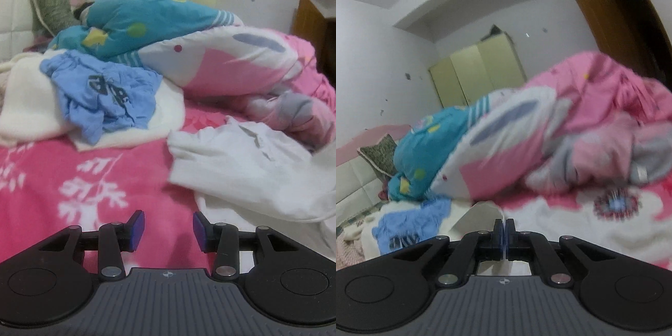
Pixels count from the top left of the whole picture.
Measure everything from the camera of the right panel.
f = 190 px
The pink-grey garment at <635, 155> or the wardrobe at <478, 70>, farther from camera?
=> The wardrobe
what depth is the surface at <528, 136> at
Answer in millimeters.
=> About 550 mm
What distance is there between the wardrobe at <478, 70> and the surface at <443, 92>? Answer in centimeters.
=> About 50 cm
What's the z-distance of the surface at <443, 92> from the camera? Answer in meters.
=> About 2.08 m
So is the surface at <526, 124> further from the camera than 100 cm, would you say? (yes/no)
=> No
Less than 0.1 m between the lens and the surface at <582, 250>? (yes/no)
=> Yes
